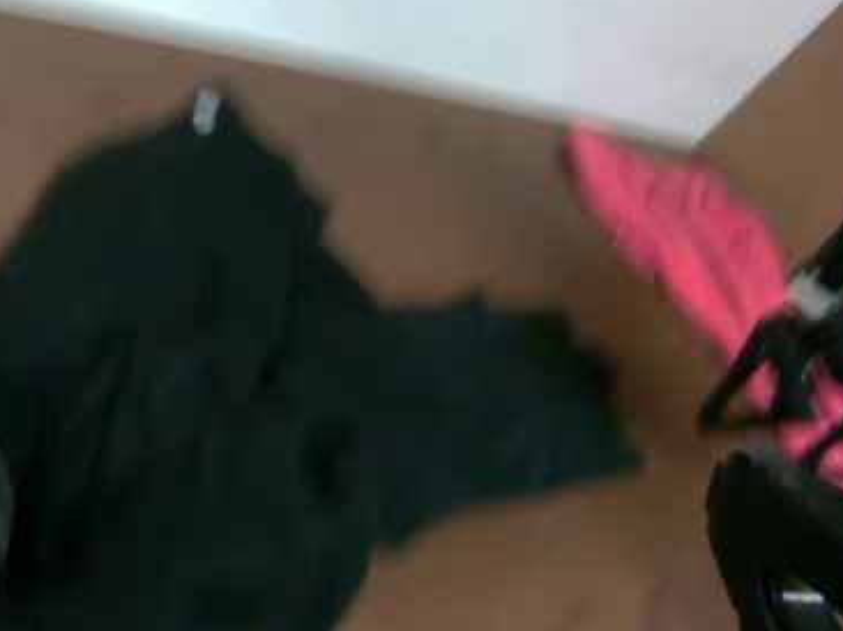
(1) How much do the fingers need to go left or right to get in line with the dark fabric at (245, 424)?
Solution: Left by 6 centimeters
(2) how far ahead of the gripper tips is the dark fabric along its axis
Solution: 23 centimeters
